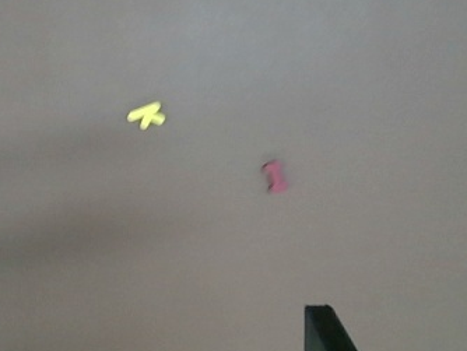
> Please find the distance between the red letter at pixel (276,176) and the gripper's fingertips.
about 16.5 in
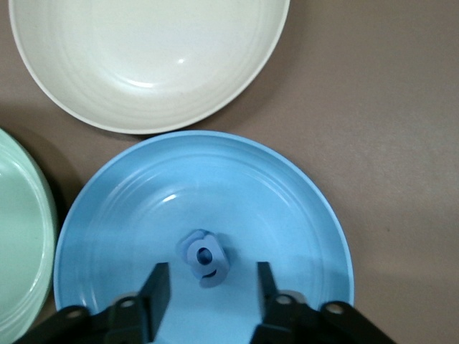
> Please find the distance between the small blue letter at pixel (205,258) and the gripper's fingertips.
about 1.1 in
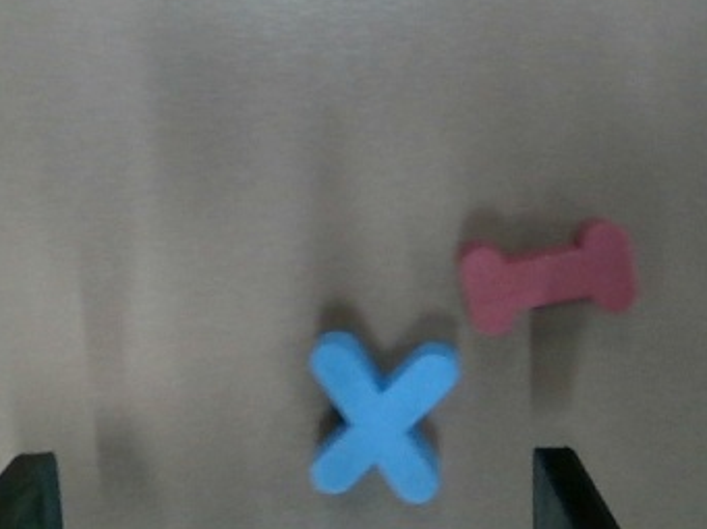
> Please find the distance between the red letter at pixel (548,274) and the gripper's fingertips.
about 2.5 in
